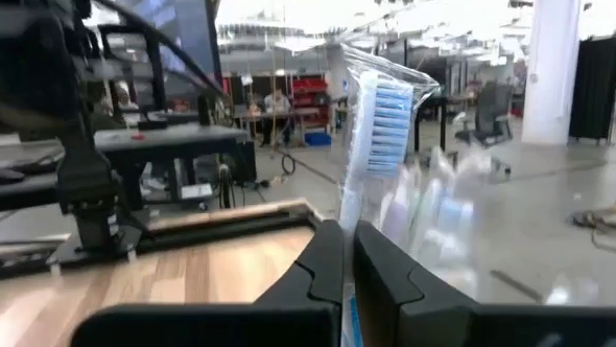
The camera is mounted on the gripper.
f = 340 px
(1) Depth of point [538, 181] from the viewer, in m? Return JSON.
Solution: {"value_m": 3.70}
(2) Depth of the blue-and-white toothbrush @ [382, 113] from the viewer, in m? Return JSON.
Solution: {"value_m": 0.10}
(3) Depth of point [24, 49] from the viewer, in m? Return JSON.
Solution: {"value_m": 0.18}
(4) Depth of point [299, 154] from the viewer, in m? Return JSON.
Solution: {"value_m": 5.89}
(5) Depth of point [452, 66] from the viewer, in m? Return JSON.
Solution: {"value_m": 5.42}
